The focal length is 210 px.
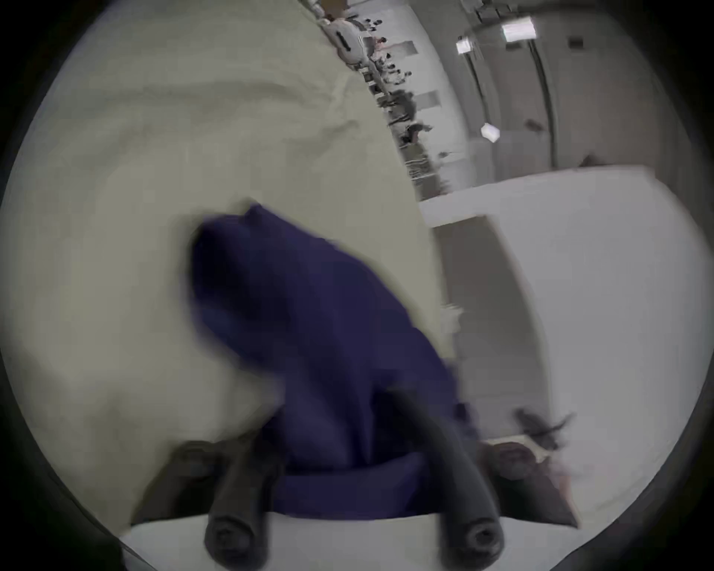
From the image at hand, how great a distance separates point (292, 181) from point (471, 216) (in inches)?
48.28

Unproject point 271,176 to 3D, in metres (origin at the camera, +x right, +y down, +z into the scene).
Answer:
(-0.059, -0.075, 0.125)

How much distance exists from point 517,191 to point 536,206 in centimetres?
22.4

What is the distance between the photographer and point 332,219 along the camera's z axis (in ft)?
0.598

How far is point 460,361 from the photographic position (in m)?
0.699

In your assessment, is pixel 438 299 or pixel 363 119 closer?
pixel 363 119

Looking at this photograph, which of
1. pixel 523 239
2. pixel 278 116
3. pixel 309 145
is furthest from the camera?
pixel 523 239

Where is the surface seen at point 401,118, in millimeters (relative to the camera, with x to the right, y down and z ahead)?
(590, -2280, 2238)

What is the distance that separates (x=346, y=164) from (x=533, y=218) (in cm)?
129.4

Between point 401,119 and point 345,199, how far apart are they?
306.0 centimetres

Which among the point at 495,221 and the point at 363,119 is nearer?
the point at 363,119

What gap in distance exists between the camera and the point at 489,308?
0.748 m

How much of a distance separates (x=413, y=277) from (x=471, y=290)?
565 mm

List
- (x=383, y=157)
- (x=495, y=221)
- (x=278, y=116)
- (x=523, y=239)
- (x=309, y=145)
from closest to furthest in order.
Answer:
(x=278, y=116)
(x=309, y=145)
(x=383, y=157)
(x=523, y=239)
(x=495, y=221)

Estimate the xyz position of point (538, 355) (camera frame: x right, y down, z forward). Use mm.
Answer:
(647, 249, 545)

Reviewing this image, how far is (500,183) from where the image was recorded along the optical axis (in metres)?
1.245

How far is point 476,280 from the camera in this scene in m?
0.845

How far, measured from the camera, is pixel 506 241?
3.089ft

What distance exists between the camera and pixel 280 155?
5.25 inches

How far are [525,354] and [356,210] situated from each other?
771mm

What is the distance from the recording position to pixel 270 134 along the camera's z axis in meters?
0.125

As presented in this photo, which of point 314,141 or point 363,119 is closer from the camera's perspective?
point 314,141

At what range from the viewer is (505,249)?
0.855m
